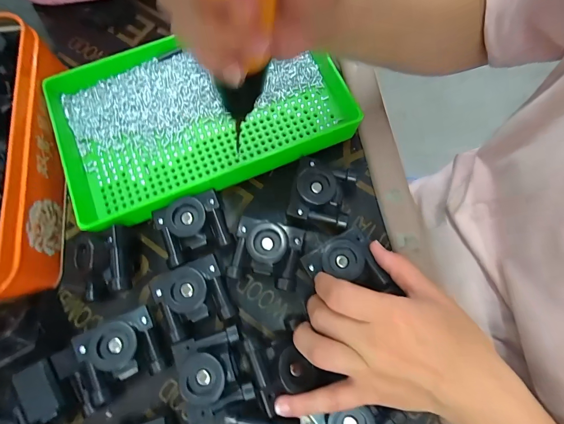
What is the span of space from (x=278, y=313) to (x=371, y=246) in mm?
94

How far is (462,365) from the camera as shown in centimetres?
18.9

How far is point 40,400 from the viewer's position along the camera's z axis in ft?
0.699

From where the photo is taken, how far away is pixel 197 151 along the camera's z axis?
29.0cm

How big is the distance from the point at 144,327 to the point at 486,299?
0.281 m

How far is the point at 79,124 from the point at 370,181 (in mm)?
270

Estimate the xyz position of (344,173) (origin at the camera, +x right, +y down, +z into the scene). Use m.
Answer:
(0.053, -0.033, 0.275)

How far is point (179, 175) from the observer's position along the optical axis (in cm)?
28.4

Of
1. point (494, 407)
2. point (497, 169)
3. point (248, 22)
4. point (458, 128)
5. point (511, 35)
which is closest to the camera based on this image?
point (248, 22)

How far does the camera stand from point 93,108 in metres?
0.294

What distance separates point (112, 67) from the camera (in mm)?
291

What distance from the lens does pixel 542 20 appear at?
21.4cm

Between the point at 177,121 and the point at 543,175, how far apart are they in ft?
0.940

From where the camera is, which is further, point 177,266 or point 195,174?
point 195,174

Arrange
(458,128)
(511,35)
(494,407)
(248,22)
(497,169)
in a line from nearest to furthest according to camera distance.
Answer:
(248,22) → (494,407) → (511,35) → (497,169) → (458,128)

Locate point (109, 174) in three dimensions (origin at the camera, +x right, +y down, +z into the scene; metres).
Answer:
(-0.153, -0.033, 0.285)

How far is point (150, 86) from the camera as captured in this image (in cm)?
29.5

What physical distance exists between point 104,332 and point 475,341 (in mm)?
247

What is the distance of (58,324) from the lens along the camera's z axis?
25.8 cm

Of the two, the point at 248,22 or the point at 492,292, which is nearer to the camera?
the point at 248,22

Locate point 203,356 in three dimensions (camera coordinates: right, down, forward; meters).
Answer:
(-0.054, 0.100, 0.221)

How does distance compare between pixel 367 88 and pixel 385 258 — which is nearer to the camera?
pixel 385 258

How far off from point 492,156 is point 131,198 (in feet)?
1.031
